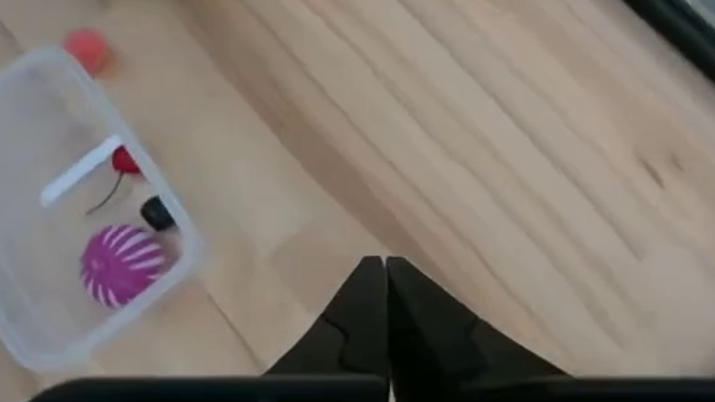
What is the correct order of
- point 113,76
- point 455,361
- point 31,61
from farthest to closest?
point 113,76, point 31,61, point 455,361

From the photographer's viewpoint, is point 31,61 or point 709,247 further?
point 709,247

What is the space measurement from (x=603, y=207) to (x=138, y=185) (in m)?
0.349

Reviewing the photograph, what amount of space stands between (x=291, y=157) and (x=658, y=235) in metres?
0.275

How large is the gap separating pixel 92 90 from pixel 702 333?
1.466 ft

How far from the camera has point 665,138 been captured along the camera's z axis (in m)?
0.364

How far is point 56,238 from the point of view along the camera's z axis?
0.357 meters

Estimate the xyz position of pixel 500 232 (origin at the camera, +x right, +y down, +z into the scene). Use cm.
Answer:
(10.4, 2.3, 35.4)

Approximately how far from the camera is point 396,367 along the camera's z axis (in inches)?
3.59

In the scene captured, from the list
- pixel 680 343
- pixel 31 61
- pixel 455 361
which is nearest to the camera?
pixel 455 361

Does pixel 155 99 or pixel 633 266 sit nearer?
pixel 633 266

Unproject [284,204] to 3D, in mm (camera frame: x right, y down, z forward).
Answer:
(-55, 3, 360)

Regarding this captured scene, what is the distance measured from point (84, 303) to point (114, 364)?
50mm

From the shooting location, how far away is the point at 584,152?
36.3cm

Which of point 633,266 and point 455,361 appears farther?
point 633,266

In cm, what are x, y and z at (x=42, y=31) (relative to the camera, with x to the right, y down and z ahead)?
(-26.2, -14.1, 38.8)

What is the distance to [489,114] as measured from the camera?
0.369 meters

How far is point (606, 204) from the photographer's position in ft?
1.169

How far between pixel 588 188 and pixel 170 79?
333 mm

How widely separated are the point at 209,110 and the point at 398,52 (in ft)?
0.511

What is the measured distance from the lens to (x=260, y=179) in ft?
1.192

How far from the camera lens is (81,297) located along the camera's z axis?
35.0 centimetres

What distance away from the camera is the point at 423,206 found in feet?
1.174
